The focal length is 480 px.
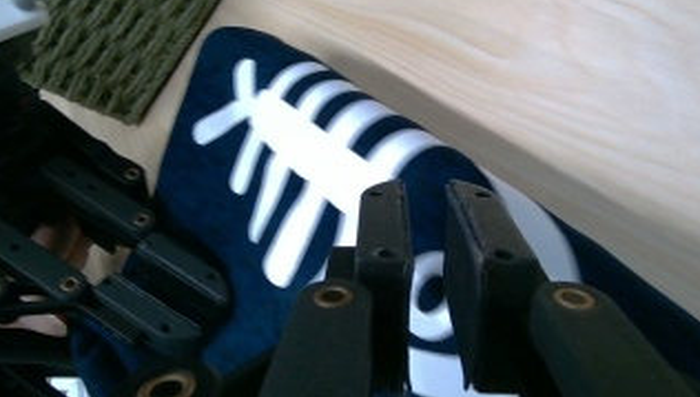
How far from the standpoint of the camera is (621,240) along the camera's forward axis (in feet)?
0.405

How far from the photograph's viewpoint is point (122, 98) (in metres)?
0.310

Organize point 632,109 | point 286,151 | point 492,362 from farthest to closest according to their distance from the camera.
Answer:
point 286,151 → point 632,109 → point 492,362

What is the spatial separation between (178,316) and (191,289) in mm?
10

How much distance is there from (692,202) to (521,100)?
58 mm

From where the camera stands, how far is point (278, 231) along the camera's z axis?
0.159 m

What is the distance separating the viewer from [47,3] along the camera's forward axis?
263mm

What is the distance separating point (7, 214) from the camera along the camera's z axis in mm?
192

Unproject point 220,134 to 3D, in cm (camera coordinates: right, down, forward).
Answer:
(-4.7, -2.4, 17.9)

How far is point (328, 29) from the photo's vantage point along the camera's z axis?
0.228 meters

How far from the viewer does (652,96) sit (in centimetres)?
12.8

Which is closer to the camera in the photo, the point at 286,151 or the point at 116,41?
the point at 286,151

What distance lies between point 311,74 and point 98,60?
0.633 ft

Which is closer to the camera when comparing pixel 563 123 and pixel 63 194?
pixel 563 123

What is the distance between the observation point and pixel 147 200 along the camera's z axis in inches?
8.01

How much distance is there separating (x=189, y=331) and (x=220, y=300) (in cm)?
1.4

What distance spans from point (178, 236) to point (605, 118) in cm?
15.9

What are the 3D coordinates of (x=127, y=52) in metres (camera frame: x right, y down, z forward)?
(-0.134, -0.089, 0.295)

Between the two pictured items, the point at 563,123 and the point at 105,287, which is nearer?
the point at 563,123

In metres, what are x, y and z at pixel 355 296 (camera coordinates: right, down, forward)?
(0.001, 0.014, 0.068)

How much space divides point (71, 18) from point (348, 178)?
0.740ft

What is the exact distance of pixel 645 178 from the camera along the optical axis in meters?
0.124

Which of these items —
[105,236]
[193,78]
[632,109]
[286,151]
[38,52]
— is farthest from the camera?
[38,52]
